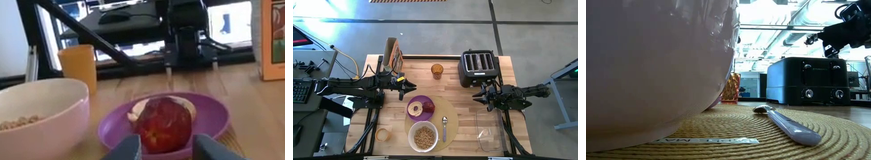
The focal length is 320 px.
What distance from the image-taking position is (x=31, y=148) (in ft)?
1.227

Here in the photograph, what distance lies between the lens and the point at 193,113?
0.477 meters

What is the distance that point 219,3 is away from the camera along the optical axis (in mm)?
1038

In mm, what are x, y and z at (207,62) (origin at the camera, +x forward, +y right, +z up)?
(730, 149, 38)

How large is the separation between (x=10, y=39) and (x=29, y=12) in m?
3.036

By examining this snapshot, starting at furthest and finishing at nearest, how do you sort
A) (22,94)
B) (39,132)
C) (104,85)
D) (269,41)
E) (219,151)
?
(104,85) → (269,41) → (22,94) → (39,132) → (219,151)

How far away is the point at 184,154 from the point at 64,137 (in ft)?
0.503

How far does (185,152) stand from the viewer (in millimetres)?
387

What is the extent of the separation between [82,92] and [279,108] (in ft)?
1.024

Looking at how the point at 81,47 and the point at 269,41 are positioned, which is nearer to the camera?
the point at 269,41

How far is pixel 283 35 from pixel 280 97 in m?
0.121

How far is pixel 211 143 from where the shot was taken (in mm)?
94

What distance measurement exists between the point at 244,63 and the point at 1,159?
0.558 metres

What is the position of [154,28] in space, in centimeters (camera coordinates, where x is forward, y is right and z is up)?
(108.1, 4.1, 17.2)

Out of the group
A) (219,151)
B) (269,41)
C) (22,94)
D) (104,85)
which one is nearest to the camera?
(219,151)

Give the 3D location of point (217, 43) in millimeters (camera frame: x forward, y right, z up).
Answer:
(791, 185, 90)

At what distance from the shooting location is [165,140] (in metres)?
0.377

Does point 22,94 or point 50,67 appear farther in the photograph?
point 50,67

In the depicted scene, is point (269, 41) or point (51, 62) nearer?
point (269, 41)

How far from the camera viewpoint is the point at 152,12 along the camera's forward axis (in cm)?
123.5

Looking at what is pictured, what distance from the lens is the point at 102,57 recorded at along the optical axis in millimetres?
852

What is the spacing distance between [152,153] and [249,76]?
1.178 feet

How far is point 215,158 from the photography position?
83 millimetres
